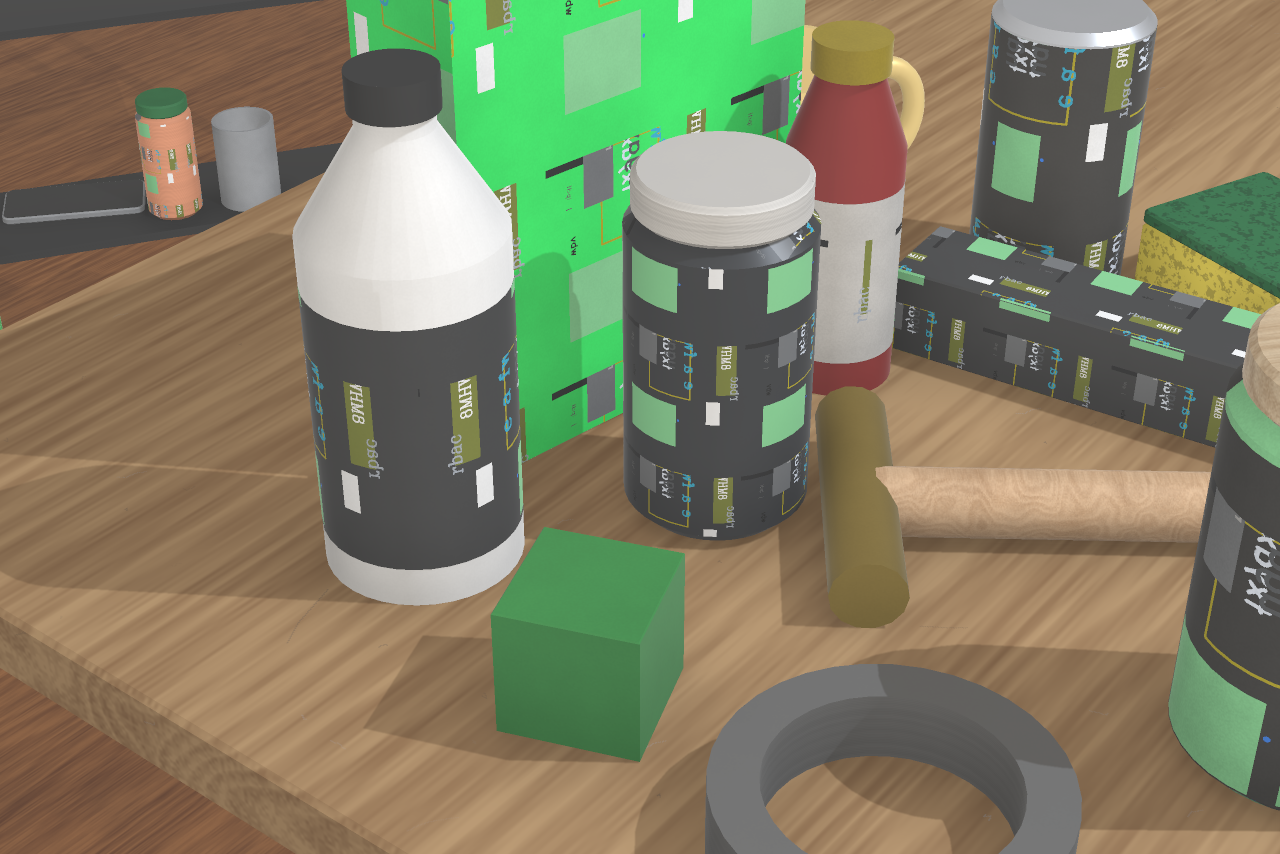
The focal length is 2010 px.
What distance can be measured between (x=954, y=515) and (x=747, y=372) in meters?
0.093

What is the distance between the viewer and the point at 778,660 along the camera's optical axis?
2.155ft

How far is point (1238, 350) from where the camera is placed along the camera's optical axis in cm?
75.0

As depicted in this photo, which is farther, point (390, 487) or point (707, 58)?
point (707, 58)

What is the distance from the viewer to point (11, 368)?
0.811 meters

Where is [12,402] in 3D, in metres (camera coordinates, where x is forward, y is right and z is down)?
(0.789, -0.246, -0.010)

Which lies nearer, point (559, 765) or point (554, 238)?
point (559, 765)

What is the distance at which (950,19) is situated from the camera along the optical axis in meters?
1.124

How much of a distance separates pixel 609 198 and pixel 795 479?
12.2 cm

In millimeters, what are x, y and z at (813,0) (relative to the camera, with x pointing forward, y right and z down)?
(1148, 99, -243)

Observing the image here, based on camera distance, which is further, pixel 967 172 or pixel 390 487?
pixel 967 172

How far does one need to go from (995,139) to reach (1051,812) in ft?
1.143

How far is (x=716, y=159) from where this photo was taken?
26.31 inches

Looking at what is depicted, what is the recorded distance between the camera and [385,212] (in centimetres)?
61.2

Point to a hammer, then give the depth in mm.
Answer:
(966, 506), 696 mm

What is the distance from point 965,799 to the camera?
0.603m

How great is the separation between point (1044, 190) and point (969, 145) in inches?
6.68

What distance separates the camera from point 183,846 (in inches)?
71.86

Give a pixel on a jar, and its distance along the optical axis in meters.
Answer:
[719, 332], 0.659 meters
